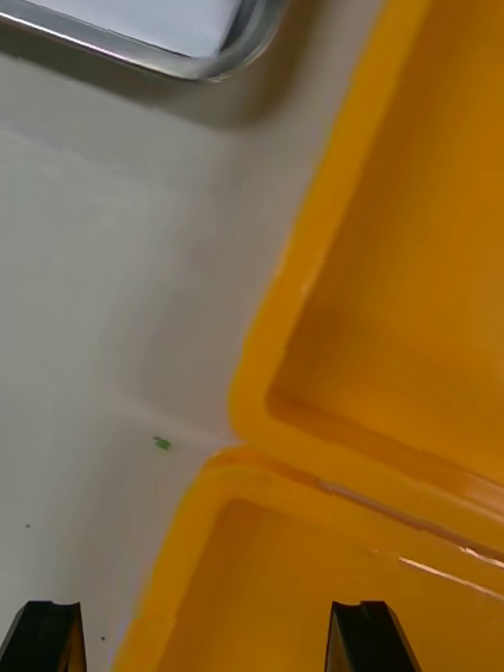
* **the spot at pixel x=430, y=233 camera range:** 28.7 cm
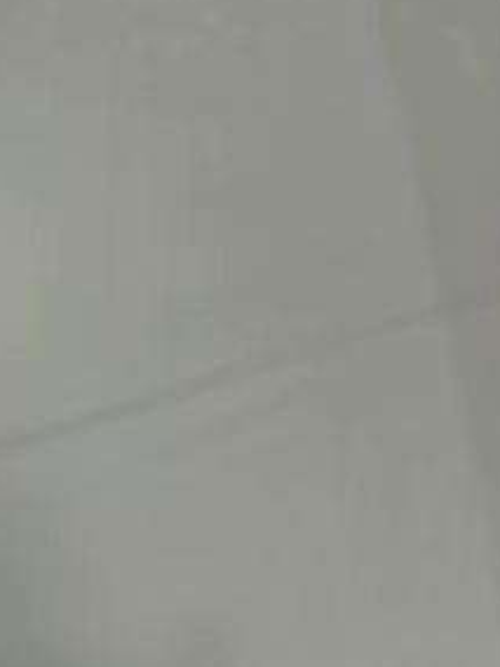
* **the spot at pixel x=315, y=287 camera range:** 21.9 cm
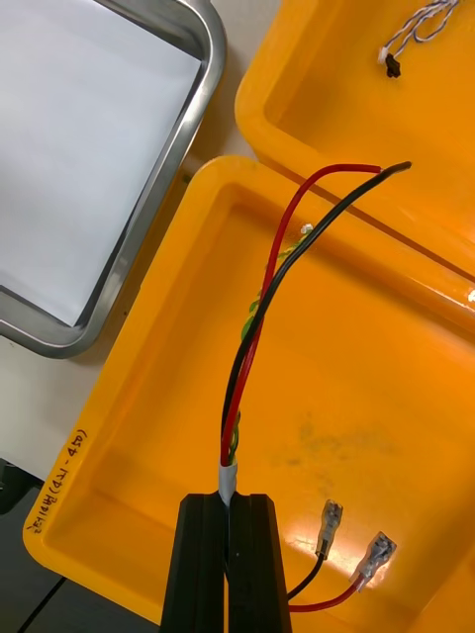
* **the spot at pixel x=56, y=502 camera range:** 26.2 cm
